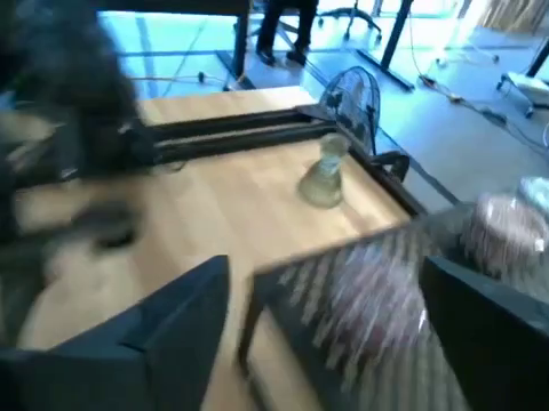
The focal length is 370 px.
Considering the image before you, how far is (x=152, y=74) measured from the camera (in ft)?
7.88

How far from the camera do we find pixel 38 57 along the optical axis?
271mm

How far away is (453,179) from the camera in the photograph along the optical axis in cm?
212.5

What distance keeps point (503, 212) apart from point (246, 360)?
0.26m

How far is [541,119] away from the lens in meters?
2.98

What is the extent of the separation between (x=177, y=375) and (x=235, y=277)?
343 mm

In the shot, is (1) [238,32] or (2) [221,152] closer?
(2) [221,152]

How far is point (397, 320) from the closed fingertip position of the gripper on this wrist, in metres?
0.16

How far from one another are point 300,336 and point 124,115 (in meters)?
0.38

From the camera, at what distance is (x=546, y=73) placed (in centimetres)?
346.2

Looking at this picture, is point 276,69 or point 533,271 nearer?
point 533,271

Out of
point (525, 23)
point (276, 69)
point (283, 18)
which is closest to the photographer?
point (276, 69)

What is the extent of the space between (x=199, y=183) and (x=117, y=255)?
14.9cm

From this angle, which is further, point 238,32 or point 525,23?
point 525,23

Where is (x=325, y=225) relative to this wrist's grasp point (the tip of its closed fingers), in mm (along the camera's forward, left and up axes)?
(383, -51, -8)

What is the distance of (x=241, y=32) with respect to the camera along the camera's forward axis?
8.062ft

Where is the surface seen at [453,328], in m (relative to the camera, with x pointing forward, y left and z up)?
(0.086, -0.043, -0.030)

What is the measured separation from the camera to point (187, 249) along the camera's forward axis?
427 millimetres

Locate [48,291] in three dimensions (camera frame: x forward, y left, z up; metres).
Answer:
(0.366, 0.216, -0.083)

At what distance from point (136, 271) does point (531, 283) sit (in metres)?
0.37

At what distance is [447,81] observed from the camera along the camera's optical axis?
126.74 inches

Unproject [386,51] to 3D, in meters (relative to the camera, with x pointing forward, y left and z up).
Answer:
(3.167, -0.974, 1.341)

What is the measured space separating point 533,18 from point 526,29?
13.6cm

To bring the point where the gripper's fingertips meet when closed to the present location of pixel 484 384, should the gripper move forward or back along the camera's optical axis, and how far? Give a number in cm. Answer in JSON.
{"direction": "back", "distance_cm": 3.3}

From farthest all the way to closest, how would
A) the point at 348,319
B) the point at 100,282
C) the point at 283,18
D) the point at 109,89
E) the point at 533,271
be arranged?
the point at 283,18 → the point at 109,89 → the point at 100,282 → the point at 533,271 → the point at 348,319

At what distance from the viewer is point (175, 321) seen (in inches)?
2.73

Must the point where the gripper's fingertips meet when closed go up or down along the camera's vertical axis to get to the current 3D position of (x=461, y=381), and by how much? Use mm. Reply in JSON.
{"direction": "down", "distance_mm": 22}
